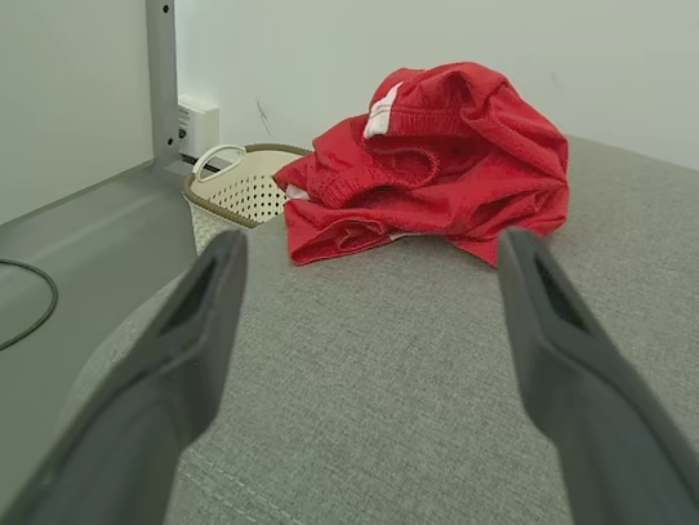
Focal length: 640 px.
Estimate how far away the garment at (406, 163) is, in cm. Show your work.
Physical size ≈ 17.7 cm
Endpoints: (288, 163), (568, 163)
Apparent size = 568 - 288 = 280 px
Depth = focal length · physical size / apparent size = 640 · 17.7 / 280 = 40.5 cm
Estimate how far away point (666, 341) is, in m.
0.306
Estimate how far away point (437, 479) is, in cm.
25.4
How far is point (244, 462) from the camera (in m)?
0.269
